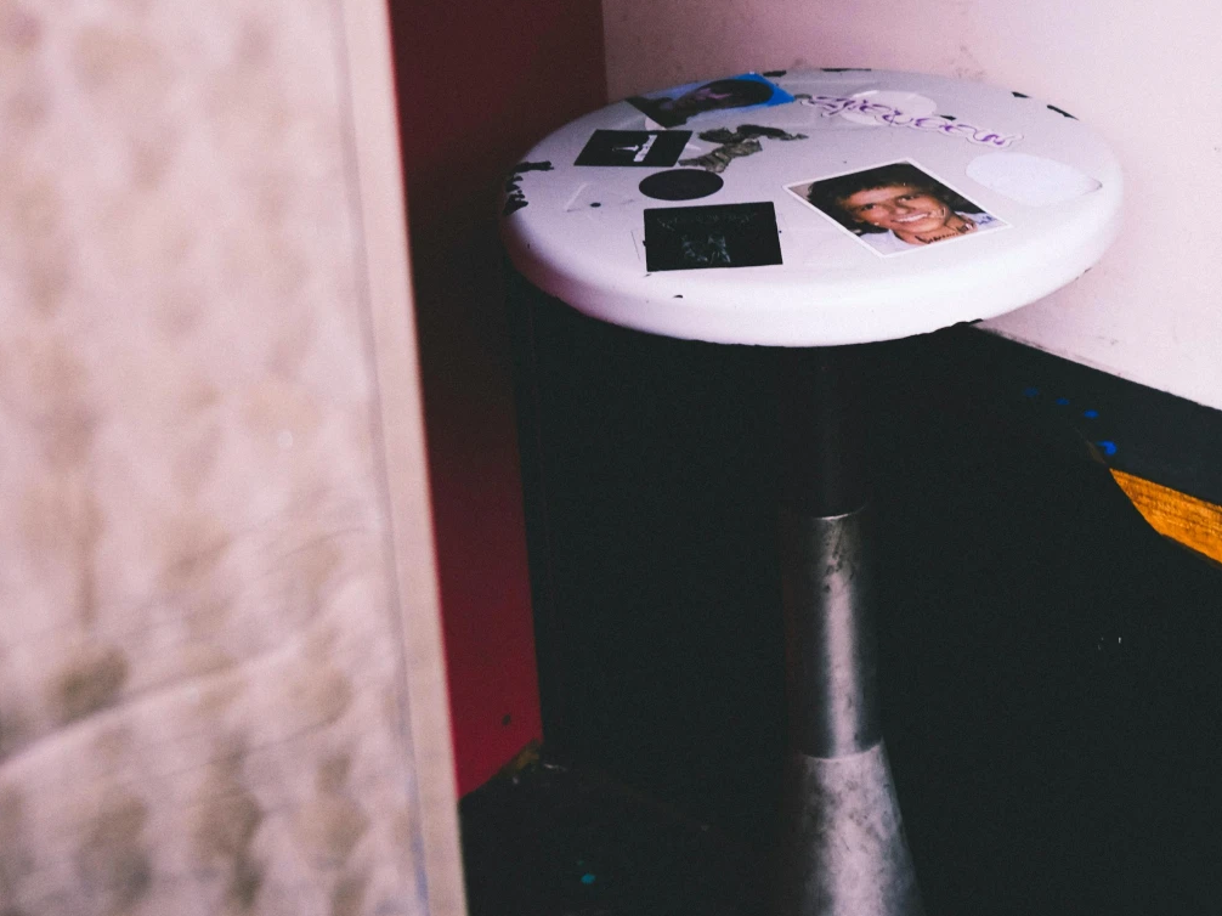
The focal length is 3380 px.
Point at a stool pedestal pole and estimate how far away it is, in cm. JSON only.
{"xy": [838, 871], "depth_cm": 187.8}
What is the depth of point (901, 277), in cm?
164.0
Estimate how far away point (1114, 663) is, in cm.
192.8
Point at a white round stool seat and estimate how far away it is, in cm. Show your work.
Location: (813, 209)
Edge pixels: (504, 221), (1120, 192)
Apparent size = √((1120 - 504)² + (221 - 192)²) = 617 px
Actual size ≈ 31.7 cm
Distance from the camera = focal length × actual size / apparent size = 3380 × 31.7 / 617 = 173.7 cm
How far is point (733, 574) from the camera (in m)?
2.106
